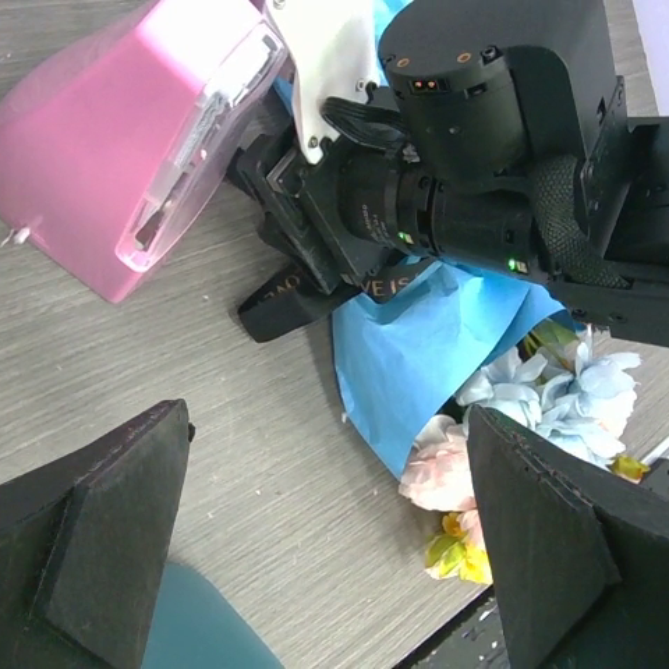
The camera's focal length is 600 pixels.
Question: Which side should I shove the pink case at pixel (108, 140) from, right or left, so it slides out of the frame across the closer side edge?
Answer: Right

Question: If the two vertical halves of the frame changed places, would the part of the pink case at pixel (108, 140) be found to the left of the centre line?
Answer: No

